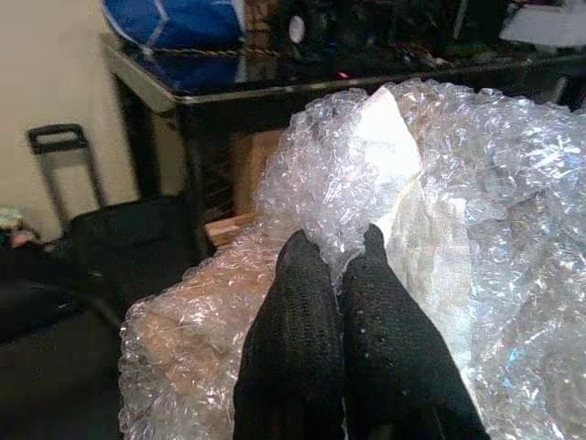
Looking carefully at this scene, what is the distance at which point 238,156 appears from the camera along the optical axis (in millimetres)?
703

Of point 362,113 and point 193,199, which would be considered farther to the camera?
point 193,199

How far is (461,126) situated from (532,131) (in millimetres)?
21

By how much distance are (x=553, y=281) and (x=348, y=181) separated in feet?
0.21

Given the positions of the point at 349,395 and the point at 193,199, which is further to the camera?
the point at 193,199

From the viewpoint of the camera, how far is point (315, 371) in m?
0.06

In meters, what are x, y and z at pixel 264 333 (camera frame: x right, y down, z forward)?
(-0.006, 0.019, 0.064)

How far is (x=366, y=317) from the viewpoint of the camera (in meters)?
0.06

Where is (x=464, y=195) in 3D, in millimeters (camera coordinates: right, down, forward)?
(51, -7, 112)

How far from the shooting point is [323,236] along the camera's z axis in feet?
0.29

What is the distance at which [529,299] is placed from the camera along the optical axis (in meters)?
0.10

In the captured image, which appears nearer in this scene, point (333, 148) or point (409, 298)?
point (409, 298)

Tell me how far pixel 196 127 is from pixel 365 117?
0.52 meters

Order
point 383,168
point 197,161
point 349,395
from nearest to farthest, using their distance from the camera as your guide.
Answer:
1. point 349,395
2. point 383,168
3. point 197,161

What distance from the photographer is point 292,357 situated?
0.190 feet

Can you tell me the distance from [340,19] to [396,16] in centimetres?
13.3

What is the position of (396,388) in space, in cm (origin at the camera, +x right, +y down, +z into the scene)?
(1.5, 2.5, 5.5)

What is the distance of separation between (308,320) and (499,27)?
3.438ft

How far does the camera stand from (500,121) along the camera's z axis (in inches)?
4.60

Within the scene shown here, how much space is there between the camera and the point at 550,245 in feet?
0.35

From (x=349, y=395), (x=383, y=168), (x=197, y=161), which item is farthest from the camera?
(x=197, y=161)

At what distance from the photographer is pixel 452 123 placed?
11.9 cm

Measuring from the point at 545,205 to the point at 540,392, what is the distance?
52 millimetres
